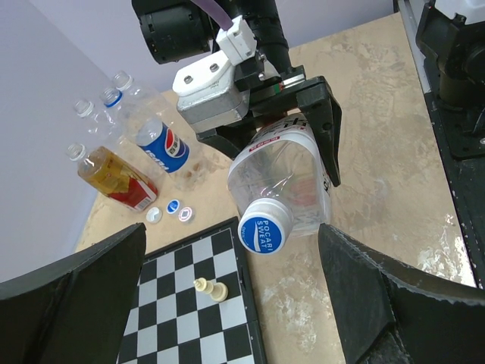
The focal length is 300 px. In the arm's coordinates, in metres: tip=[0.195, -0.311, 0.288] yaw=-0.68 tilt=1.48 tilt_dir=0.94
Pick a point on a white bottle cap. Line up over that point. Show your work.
White bottle cap: pixel (265, 227)
Where the gripper would land: (261, 258)
Error right in the picture ~ 0.007 m
Error up in the picture ~ 0.013 m
Picture right, in the arm's axes = (cos(yaw), sin(yaw)) = (cos(-0.68), sin(-0.68)) = (0.778, -0.629)
Picture up, in the arm's axes = (-sin(yaw), cos(yaw)) = (0.629, 0.778)
Move = error right * picture right + error up * picture up = 0.007 * (0.778, -0.629) + 0.013 * (0.629, 0.778) = (0.014, 0.006) m
New position = tip + move = (0.195, -0.311) + (0.014, 0.006) = (0.209, -0.305) m
Distance to move = sqrt(0.014**2 + 0.006**2) = 0.015 m
Lined up already (within 0.02 m)? 0.015 < 0.02, so yes
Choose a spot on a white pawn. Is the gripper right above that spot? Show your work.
White pawn: pixel (217, 291)
Where the gripper would land: (261, 258)
Error right in the picture ~ -0.151 m
Error up in the picture ~ 0.050 m (as if seen from straight overhead; perspective puts the point's pixel below the landing spot)
Picture right, in the arm's axes = (cos(yaw), sin(yaw)) = (cos(-0.68), sin(-0.68)) = (0.778, -0.629)
Picture up, in the arm's axes = (-sin(yaw), cos(yaw)) = (0.629, 0.778)
Move = error right * picture right + error up * picture up = -0.151 * (0.778, -0.629) + 0.050 * (0.629, 0.778) = (-0.086, 0.134) m
New position = tip + move = (0.195, -0.311) + (-0.086, 0.134) = (0.109, -0.177) m
Distance to move = sqrt((-0.086)**2 + 0.134**2) = 0.159 m
Lined up (within 0.02 m)? 0.159 >= 0.02, so no
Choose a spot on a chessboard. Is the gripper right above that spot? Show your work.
Chessboard: pixel (176, 325)
Where the gripper would land: (261, 258)
Error right in the picture ~ -0.229 m
Error up in the picture ~ 0.016 m (as if seen from straight overhead; perspective puts the point's pixel below the landing spot)
Picture right, in the arm's axes = (cos(yaw), sin(yaw)) = (cos(-0.68), sin(-0.68)) = (0.778, -0.629)
Picture up, in the arm's axes = (-sin(yaw), cos(yaw)) = (0.629, 0.778)
Move = error right * picture right + error up * picture up = -0.229 * (0.778, -0.629) + 0.016 * (0.629, 0.778) = (-0.168, 0.156) m
New position = tip + move = (0.195, -0.311) + (-0.168, 0.156) = (0.027, -0.155) m
Distance to move = sqrt((-0.168)**2 + 0.156**2) = 0.229 m
Lined up (within 0.02 m)? 0.229 >= 0.02, so no
